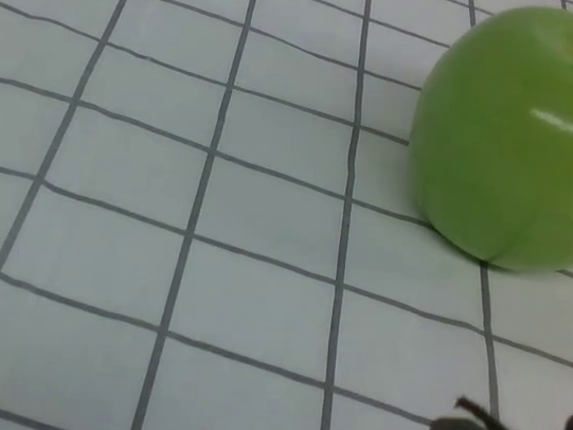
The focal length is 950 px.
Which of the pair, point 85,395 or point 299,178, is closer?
point 85,395

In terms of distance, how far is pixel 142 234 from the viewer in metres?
0.282

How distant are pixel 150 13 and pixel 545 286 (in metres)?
0.173

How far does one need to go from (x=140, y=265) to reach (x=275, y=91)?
110 millimetres

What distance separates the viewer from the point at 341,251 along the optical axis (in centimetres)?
30.9

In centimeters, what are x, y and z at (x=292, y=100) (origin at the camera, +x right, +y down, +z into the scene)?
(0.2, -4.2, 35.7)

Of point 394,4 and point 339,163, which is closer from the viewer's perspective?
point 339,163

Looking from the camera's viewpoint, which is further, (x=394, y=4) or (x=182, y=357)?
(x=394, y=4)

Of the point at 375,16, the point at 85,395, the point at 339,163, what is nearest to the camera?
the point at 85,395

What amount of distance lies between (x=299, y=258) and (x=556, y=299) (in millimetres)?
91

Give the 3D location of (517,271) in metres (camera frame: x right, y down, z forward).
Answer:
(0.076, 0.019, 0.333)

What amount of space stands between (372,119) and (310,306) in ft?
0.343

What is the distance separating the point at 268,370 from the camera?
26.4 cm

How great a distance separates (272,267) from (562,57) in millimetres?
103

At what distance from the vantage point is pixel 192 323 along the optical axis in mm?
265

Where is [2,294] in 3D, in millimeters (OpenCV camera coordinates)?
(-75, 21, 248)

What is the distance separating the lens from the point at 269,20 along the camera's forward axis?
0.390 metres

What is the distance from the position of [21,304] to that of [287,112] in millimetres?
138

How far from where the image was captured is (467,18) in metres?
0.448

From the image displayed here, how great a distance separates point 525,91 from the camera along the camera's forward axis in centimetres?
29.0

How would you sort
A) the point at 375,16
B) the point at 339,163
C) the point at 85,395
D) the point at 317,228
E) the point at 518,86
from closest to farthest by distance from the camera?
the point at 85,395 → the point at 518,86 → the point at 317,228 → the point at 339,163 → the point at 375,16

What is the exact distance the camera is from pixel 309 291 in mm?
291

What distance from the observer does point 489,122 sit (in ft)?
0.965
